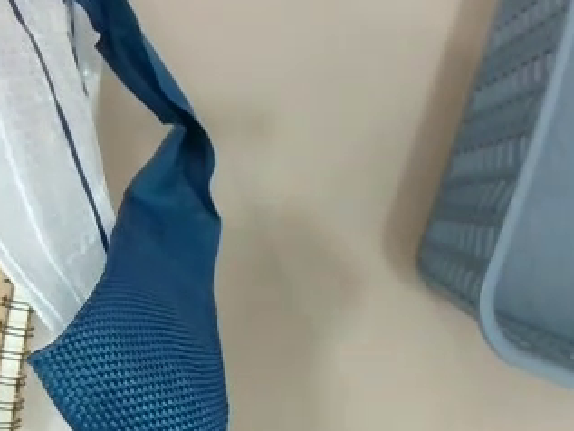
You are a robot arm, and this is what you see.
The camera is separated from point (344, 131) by 34.2 cm.
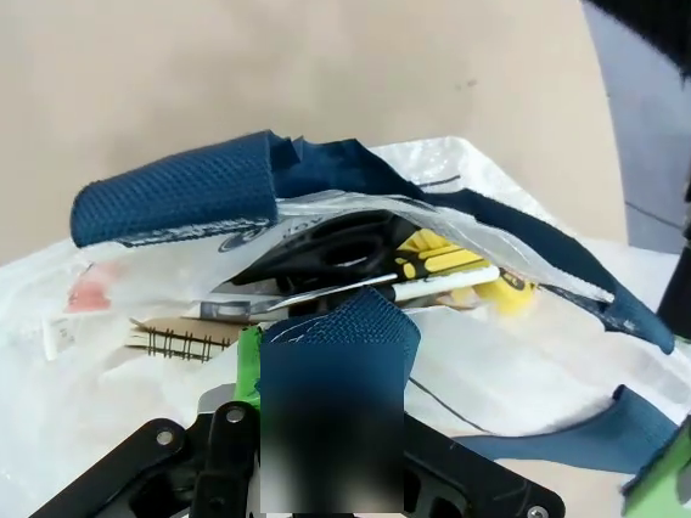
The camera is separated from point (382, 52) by 32.2 cm.
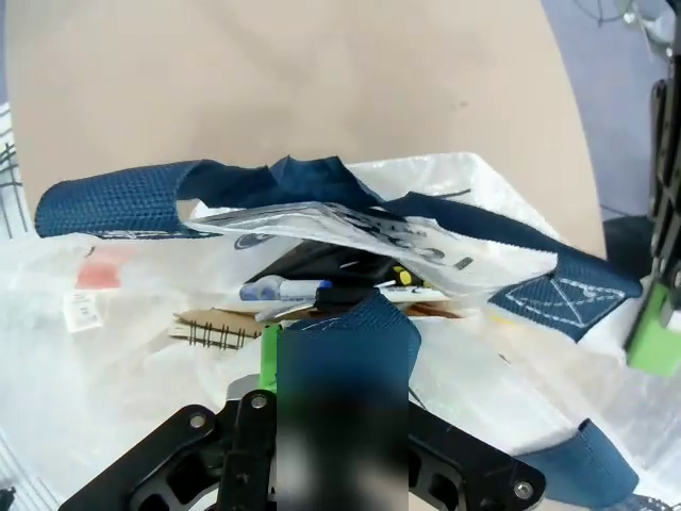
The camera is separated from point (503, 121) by 35.0 cm.
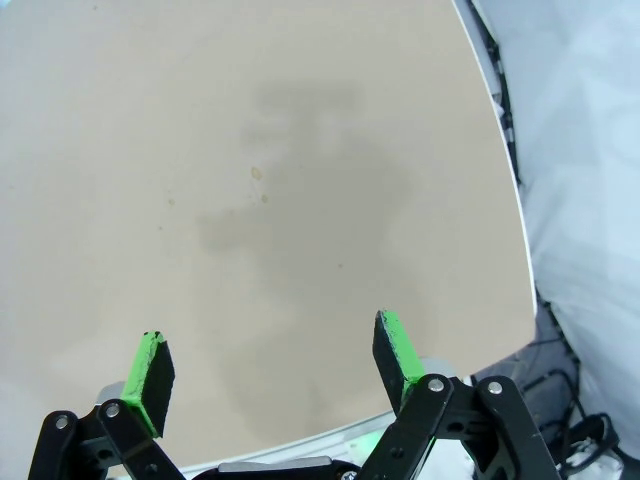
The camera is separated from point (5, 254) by 33.5 cm.
